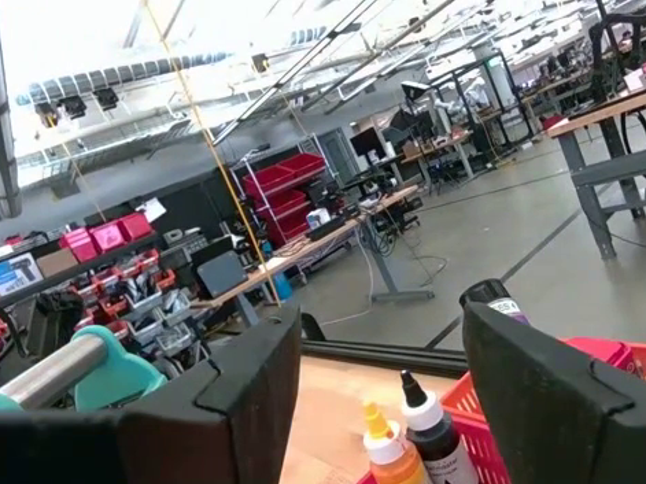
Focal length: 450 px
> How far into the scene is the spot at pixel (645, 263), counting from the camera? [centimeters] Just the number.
220.0
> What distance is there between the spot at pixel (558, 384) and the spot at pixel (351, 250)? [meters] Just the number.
5.679
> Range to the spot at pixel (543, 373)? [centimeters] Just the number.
7.0
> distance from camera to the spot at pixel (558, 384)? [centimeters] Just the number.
6.6
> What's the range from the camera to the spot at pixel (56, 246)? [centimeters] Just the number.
213.1
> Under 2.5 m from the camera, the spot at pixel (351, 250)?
no
